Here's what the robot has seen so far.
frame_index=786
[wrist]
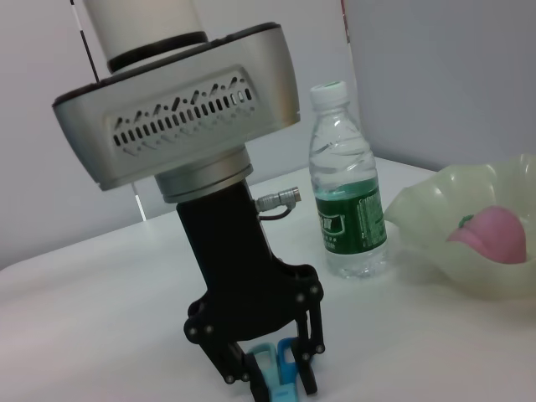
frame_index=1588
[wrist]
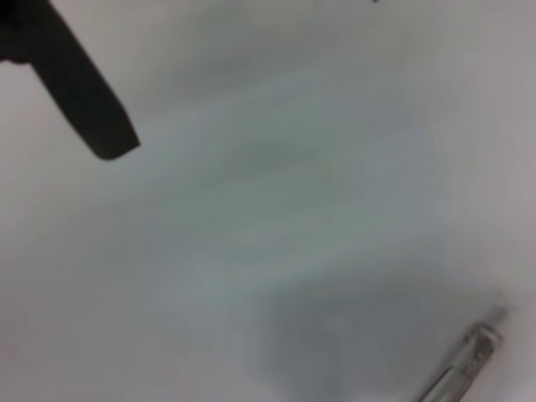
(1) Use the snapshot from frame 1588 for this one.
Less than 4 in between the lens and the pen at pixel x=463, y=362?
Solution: no
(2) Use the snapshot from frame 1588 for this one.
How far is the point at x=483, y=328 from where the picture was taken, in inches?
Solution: 7.5 in
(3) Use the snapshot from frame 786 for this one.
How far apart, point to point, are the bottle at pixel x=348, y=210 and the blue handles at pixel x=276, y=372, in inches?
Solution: 6.0 in
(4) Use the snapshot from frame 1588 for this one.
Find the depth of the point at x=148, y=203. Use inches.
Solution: 8.4 in
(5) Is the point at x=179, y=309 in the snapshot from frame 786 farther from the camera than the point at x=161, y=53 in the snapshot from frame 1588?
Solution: yes
